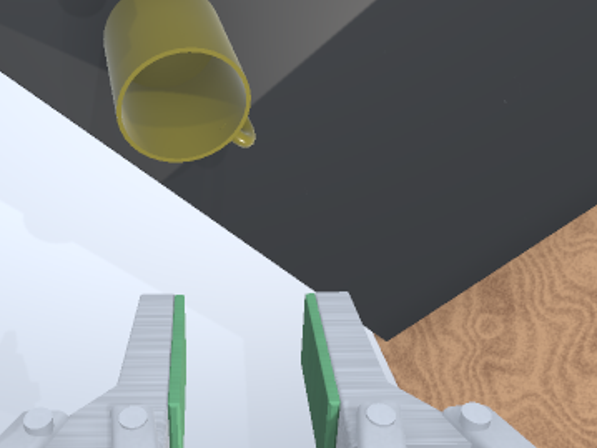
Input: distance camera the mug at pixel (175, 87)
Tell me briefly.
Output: The range from the camera to the mug at pixel (175, 87) is 51.6 centimetres.
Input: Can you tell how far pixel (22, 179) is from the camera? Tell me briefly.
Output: The range from the camera to pixel (22, 179) is 153.7 centimetres.
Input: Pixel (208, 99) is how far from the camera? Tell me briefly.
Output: From where the picture was taken, pixel (208, 99) is about 49.2 centimetres away.
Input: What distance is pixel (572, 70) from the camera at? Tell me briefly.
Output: Pixel (572, 70) appears at a camera distance of 63.8 centimetres.
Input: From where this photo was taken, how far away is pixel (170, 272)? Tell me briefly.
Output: The z-distance from the camera to pixel (170, 272) is 189.7 centimetres.
